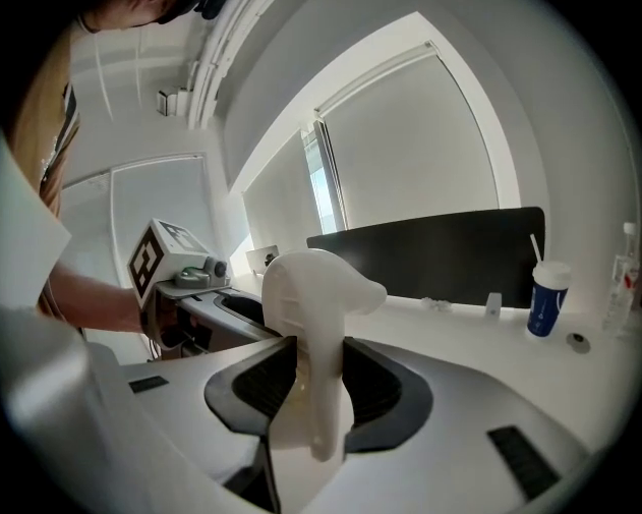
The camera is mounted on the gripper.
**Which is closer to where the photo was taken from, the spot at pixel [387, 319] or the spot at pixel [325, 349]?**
spot at pixel [325, 349]

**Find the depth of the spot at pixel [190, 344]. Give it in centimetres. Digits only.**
10.4

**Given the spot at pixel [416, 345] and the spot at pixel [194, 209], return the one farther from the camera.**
spot at pixel [194, 209]

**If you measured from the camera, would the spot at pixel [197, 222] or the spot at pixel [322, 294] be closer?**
spot at pixel [322, 294]

